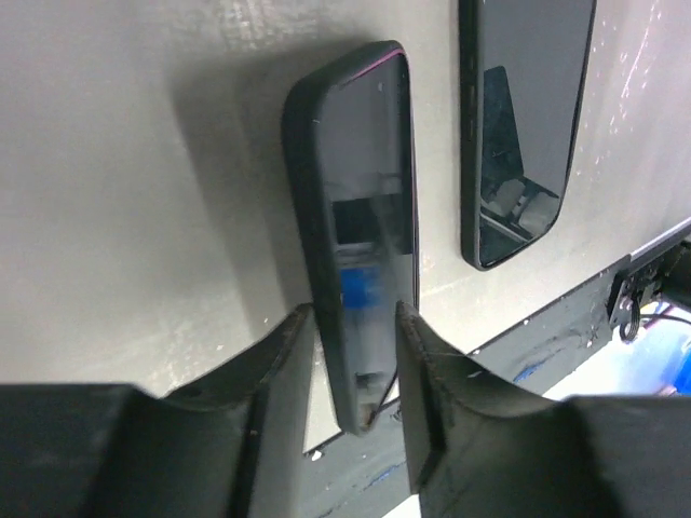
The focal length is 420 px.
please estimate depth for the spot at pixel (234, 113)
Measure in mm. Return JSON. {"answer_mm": 136}
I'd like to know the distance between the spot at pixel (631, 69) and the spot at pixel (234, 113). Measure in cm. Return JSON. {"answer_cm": 25.2}
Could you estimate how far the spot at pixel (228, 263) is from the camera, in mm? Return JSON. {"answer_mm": 159}
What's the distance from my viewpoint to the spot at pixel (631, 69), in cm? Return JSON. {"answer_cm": 25.6}
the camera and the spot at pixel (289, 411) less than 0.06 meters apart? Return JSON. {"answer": false}
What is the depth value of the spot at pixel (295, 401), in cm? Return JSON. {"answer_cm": 10.8}
